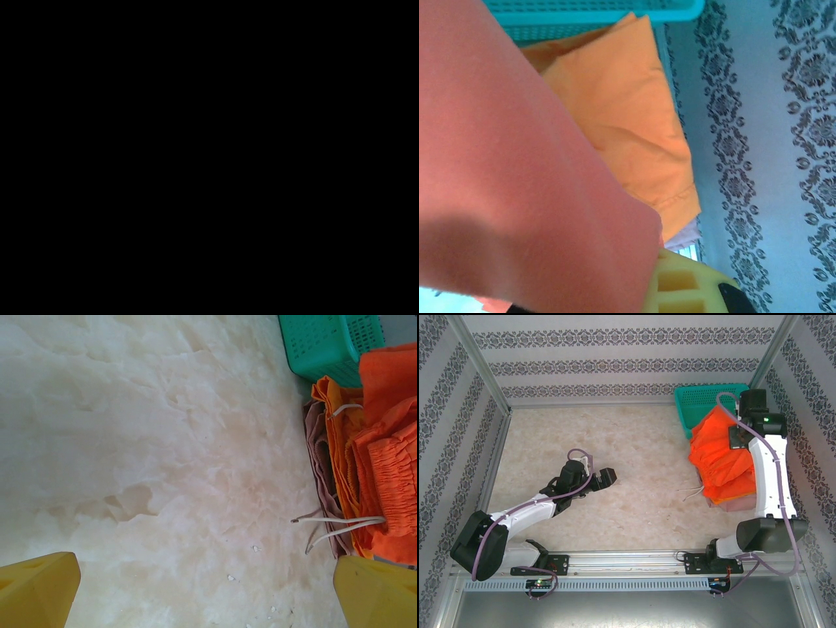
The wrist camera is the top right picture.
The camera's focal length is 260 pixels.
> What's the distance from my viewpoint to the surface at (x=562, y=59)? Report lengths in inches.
Estimated at 11.0 in.
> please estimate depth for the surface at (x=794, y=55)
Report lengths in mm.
It's 258 mm away.
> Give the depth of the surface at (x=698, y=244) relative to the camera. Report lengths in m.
Approximately 0.459 m.
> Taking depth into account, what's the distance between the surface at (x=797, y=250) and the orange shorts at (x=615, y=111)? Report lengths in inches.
Around 10.3 in, point to point.
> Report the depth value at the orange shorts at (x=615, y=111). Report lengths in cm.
Around 30.4 cm.
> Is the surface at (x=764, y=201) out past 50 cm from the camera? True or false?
False.
